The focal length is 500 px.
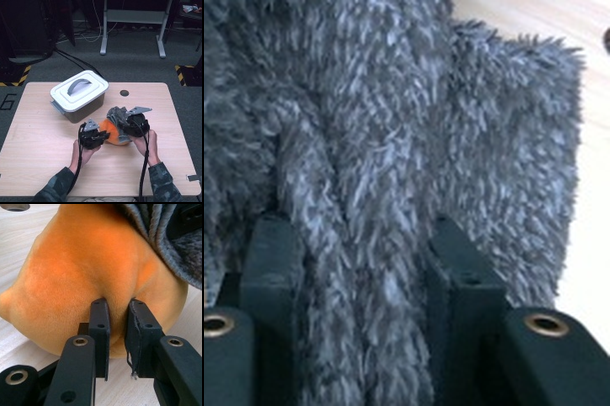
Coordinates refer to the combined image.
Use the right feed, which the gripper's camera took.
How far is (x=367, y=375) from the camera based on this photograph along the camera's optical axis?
84mm

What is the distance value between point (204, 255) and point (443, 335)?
46 millimetres

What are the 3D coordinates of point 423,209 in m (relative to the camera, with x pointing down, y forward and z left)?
(0.001, 0.093, -0.002)

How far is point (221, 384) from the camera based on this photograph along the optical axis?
56 mm

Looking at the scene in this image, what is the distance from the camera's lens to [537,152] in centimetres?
13.7

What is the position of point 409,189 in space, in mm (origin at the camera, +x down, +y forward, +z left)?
(-2, 92, 0)

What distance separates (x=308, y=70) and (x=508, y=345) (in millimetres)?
61

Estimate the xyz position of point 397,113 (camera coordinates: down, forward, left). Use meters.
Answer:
(-0.017, 0.094, 0.002)

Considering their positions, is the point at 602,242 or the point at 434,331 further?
the point at 602,242

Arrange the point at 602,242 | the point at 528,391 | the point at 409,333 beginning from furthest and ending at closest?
the point at 602,242 → the point at 409,333 → the point at 528,391

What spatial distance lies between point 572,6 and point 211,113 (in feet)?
1.04

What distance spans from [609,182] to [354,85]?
210 mm

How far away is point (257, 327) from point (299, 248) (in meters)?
0.02

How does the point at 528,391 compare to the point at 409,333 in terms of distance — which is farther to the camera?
the point at 409,333

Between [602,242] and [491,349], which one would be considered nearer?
[491,349]

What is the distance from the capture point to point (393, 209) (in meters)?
0.09

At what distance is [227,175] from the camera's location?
0.09 metres

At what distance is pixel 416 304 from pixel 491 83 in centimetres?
6.5

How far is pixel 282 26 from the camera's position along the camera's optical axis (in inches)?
3.70

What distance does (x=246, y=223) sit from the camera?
9.3cm

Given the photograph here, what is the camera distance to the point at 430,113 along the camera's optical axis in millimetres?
97

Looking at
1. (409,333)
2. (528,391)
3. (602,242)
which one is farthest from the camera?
(602,242)

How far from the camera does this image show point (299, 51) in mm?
96
